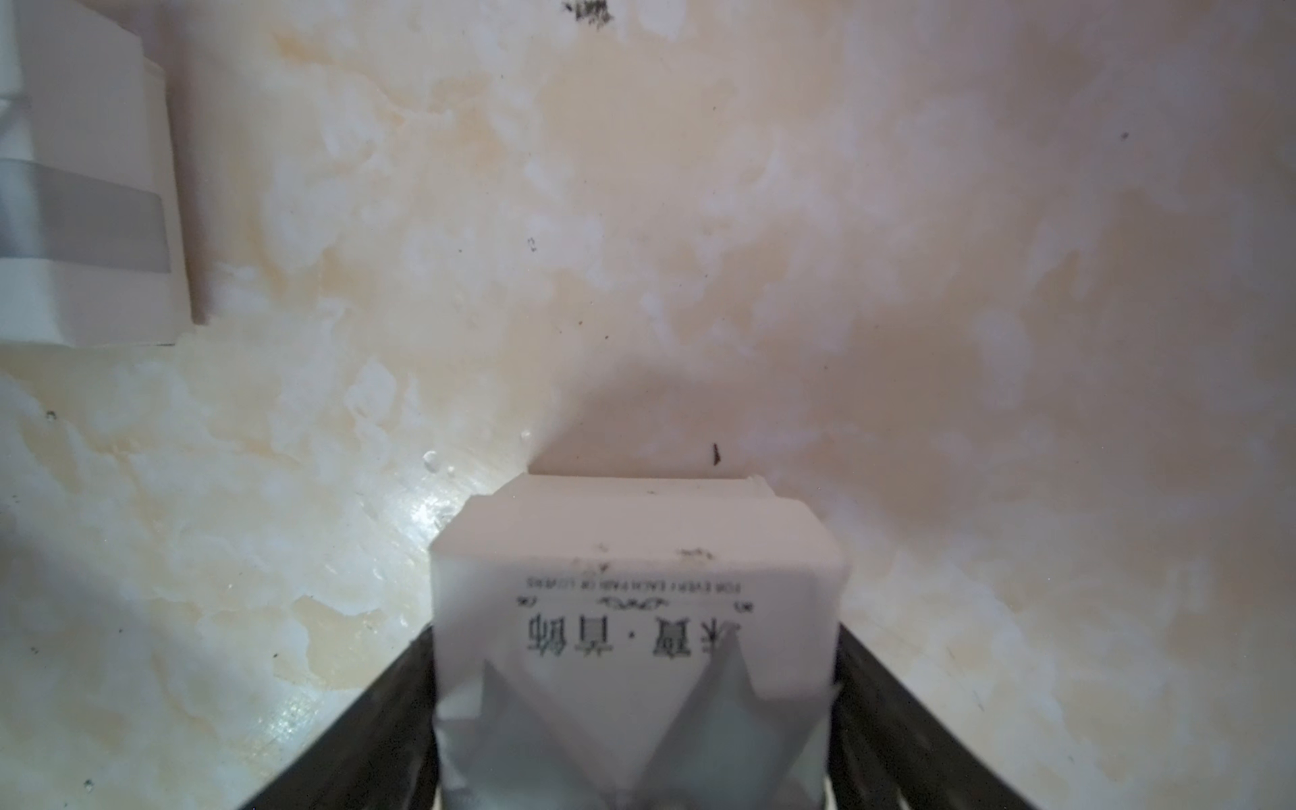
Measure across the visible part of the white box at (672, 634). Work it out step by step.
True size ≈ 7.1 cm
Opposite edges: (434, 632), (836, 636)
Apparent size = √((836 − 434)² + (636 − 632)²) = 402 px
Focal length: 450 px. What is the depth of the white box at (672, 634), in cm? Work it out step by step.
Distance = focal length × true size / apparent size = 450 × 7.1 / 402 = 7.9 cm
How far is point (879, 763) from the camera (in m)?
0.07
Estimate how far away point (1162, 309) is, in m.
0.12
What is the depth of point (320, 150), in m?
0.13
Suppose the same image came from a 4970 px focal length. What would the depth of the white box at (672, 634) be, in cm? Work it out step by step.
Distance = focal length × true size / apparent size = 4970 × 7.1 / 402 = 87.8 cm
